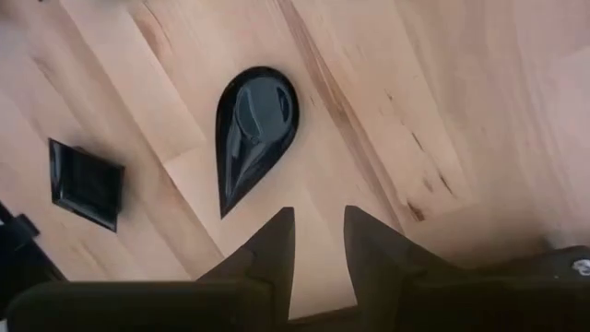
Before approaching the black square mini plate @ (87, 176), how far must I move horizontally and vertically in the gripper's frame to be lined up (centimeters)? left: 17.5 centimeters, down: 3.3 centimeters
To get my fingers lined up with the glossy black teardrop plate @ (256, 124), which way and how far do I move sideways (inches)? left: 1.3 inches
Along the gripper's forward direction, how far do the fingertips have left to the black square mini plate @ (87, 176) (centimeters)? 12.2 centimeters
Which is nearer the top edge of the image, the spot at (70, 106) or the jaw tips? the spot at (70, 106)
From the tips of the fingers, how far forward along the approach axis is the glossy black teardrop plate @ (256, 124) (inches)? 3.4 inches
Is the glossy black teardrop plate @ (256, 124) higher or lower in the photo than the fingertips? higher
